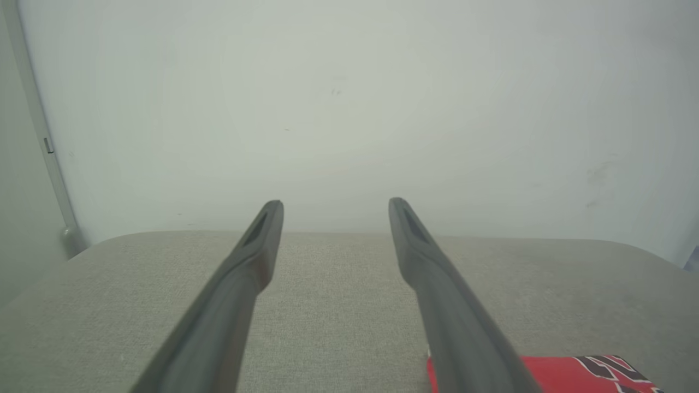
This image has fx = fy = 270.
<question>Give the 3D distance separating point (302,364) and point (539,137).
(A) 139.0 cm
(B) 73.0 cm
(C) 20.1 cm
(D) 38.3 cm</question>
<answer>B</answer>
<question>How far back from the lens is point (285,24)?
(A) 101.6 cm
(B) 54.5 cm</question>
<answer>B</answer>
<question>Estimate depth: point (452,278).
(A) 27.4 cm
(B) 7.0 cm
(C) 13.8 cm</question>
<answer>B</answer>
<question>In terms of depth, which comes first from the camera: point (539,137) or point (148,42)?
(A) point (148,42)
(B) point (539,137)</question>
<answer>A</answer>
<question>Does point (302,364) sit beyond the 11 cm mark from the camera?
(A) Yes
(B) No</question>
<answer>A</answer>
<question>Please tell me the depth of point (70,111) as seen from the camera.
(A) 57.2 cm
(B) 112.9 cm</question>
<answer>A</answer>
